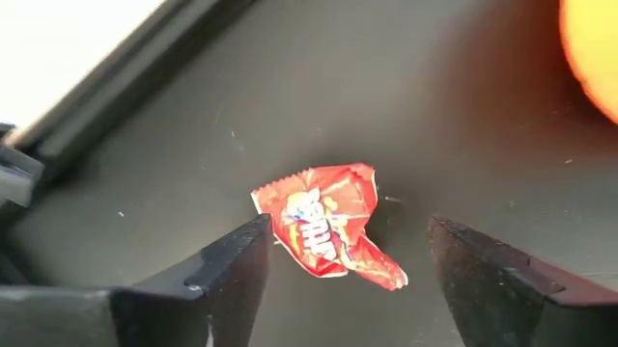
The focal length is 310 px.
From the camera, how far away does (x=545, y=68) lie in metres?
0.174

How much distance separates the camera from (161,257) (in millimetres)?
189

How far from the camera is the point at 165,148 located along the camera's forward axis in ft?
0.607

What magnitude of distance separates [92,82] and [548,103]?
257mm

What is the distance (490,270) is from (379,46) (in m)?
0.142

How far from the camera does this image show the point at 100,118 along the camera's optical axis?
176mm

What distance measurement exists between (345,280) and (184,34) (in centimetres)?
16.8

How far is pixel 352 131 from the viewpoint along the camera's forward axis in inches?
7.07

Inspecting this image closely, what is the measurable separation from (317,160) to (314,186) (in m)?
0.032

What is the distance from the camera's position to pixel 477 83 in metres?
0.176

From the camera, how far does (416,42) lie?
176 millimetres

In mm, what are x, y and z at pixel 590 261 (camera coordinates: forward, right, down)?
(179, 161, 49)

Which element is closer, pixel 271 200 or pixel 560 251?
pixel 271 200

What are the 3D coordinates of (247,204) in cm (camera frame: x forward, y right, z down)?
(18.5, -3.8, 1.7)

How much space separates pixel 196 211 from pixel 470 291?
0.153 meters

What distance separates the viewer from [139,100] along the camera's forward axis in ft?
0.603

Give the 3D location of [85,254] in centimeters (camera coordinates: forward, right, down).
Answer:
(19.1, -14.0, 4.8)

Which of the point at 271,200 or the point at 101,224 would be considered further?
the point at 101,224

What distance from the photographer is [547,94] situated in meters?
0.174

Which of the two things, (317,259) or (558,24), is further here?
(558,24)

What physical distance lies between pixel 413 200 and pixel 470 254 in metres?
0.104
